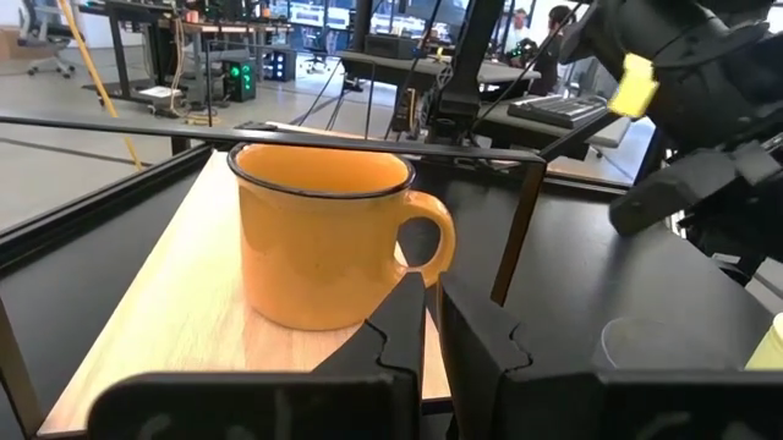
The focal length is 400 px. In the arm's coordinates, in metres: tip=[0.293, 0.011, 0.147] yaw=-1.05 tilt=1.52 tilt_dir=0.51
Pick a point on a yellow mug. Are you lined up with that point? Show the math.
Yellow mug: pixel (327, 199)
Where the gripper would land if lowered straight down: below the picture
Offset right in the picture ≈ -0.042 m
Offset up in the picture ≈ 0.091 m
Picture right, in the arm's axes = (cos(yaw), sin(yaw)) = (cos(-1.05), sin(-1.05)) = (0.498, -0.867)
Picture up, in the arm's axes = (-sin(yaw), cos(yaw)) = (0.867, 0.498)
Move = offset right × picture right + offset up × picture up = -0.042 × (0.498, -0.867) + 0.091 × (0.867, 0.498) = (0.058, 0.082) m
Target = tip + move = (0.293, 0.011) + (0.058, 0.082) = (0.351, 0.093) m
Distance to move = √(0.058² + 0.082²) = 0.100 m
Lined up (within 0.02 m)? 0.100 ≥ 0.02, so no
